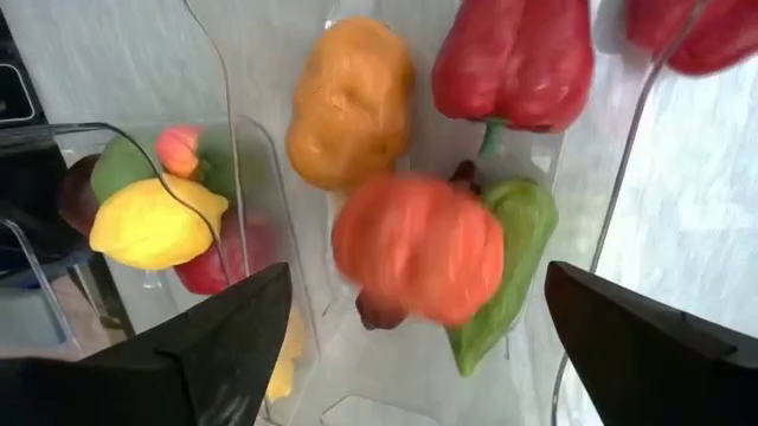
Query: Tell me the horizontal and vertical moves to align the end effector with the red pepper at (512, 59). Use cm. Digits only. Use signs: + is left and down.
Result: (-4.2, -6.0)
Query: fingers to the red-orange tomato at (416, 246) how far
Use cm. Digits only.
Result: 5.6
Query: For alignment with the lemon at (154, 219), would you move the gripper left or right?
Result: left
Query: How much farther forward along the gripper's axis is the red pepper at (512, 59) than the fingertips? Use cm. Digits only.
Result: 7.3
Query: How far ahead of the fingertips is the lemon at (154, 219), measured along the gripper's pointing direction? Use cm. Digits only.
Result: 8.8
